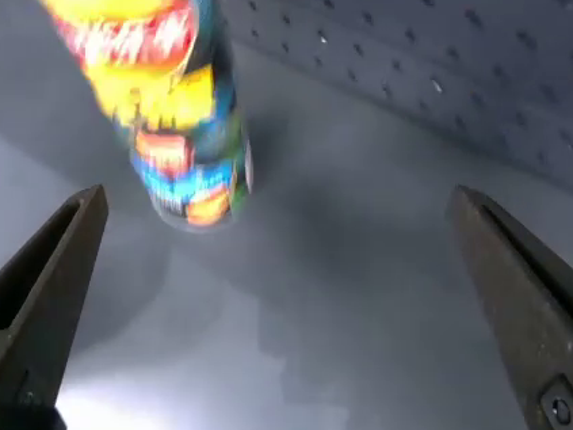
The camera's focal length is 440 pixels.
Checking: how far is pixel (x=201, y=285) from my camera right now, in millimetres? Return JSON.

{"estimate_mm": 254}

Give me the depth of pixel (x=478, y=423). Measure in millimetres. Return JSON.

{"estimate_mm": 234}

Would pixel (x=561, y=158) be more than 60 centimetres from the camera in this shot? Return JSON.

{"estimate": false}

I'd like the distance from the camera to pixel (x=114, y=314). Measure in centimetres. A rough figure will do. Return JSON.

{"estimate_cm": 24}

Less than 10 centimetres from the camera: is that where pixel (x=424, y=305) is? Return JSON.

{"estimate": false}

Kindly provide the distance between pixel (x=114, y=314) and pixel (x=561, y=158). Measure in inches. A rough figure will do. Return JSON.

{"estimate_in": 11}

